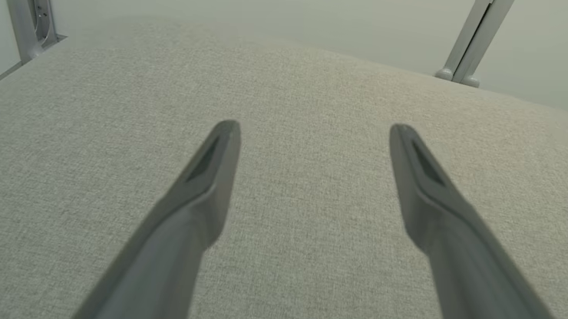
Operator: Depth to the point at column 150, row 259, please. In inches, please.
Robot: I'd say 2.8 in.
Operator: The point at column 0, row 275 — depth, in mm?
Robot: It's about 227 mm away.
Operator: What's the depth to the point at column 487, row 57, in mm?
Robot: Maybe 805 mm.
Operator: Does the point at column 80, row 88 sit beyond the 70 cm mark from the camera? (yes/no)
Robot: No.
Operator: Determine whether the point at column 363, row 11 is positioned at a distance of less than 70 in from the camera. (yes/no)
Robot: Yes.
